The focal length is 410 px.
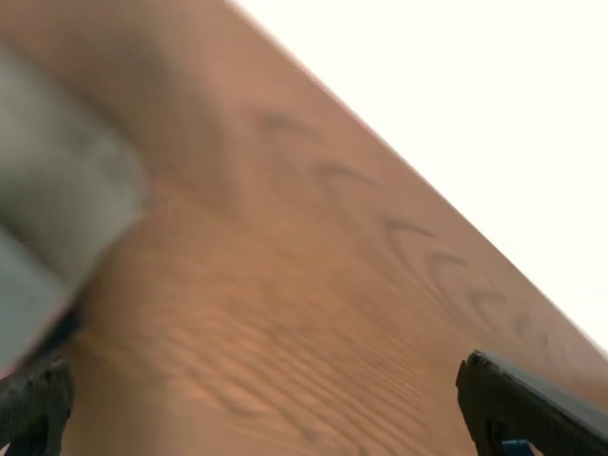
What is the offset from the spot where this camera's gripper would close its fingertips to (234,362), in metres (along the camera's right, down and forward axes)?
(-0.049, 0.079, 0.245)

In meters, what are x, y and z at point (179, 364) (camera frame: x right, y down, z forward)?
(-0.096, 0.105, 0.308)

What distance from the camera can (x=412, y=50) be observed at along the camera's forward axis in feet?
1.300

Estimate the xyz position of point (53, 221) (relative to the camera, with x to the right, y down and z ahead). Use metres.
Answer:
(-0.168, -0.005, 0.261)

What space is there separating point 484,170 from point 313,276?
0.254 metres

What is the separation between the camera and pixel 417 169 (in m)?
0.547

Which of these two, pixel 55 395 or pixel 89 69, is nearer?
pixel 55 395

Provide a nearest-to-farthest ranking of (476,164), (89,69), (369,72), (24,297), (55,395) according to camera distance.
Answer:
1. (55,395)
2. (24,297)
3. (89,69)
4. (369,72)
5. (476,164)

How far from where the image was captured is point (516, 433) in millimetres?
82

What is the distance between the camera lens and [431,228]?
563mm

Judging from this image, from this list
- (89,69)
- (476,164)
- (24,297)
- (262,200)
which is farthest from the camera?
(476,164)

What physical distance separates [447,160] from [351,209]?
0.475ft

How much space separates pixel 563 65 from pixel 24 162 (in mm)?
432

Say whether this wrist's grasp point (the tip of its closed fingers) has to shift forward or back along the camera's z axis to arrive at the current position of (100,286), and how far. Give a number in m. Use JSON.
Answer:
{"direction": "forward", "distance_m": 0.182}

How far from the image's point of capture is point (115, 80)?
0.305 m

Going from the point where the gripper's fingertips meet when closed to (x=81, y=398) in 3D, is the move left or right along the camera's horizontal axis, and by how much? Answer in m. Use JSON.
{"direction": "left", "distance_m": 0.138}

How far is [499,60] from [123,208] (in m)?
0.347

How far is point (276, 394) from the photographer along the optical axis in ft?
1.191

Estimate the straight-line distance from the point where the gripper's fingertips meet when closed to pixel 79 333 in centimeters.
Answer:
22.4

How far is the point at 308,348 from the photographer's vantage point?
0.395 metres

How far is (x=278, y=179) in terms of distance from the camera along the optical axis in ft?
1.310

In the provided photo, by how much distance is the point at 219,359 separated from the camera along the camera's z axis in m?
0.332

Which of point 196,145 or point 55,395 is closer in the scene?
point 55,395

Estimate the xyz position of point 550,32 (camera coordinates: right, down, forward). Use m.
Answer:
(0.198, -0.158, 0.349)

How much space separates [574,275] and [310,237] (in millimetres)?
483

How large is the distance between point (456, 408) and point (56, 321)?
1.609ft
